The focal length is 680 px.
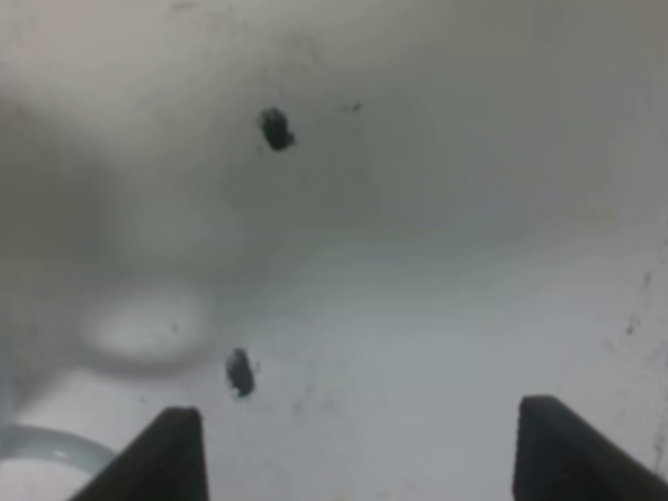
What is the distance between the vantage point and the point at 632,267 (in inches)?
7.57

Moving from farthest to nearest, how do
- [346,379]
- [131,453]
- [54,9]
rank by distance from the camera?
1. [346,379]
2. [54,9]
3. [131,453]

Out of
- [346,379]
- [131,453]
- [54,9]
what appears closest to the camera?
[131,453]

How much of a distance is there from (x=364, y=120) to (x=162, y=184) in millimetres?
53

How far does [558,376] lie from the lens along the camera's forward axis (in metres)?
0.192

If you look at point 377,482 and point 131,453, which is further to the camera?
point 377,482

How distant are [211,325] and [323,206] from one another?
4.2cm

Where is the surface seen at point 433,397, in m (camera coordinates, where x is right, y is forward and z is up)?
(0.027, 0.187, -0.040)

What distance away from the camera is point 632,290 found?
0.634ft

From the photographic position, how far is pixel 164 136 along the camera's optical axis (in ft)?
0.549

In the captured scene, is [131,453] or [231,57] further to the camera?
[231,57]

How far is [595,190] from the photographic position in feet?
0.615

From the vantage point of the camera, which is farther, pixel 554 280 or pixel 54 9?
pixel 554 280

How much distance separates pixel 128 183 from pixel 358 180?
5.7 centimetres

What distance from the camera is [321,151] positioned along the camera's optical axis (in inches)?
6.85

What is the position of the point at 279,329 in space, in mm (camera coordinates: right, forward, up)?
(-14, 178, -21)

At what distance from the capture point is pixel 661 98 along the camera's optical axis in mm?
187

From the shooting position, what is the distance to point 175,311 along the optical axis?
173 millimetres

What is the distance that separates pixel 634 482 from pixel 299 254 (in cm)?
9.9

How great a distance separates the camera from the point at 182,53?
0.166m

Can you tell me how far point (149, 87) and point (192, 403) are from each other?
0.080 m

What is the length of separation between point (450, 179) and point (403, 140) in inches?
0.64

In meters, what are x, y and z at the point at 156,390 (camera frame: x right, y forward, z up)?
(-0.045, 0.175, -0.036)
